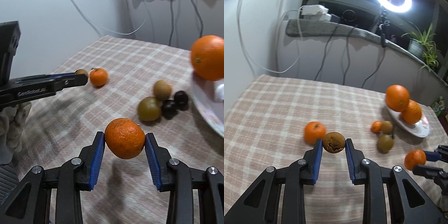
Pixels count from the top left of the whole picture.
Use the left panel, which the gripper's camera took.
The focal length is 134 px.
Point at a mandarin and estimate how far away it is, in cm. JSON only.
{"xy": [125, 138], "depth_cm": 10.5}
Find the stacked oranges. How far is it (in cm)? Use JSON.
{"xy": [212, 57], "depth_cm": 13.0}
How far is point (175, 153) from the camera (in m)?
0.142
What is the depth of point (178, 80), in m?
0.222
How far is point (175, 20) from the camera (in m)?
0.403
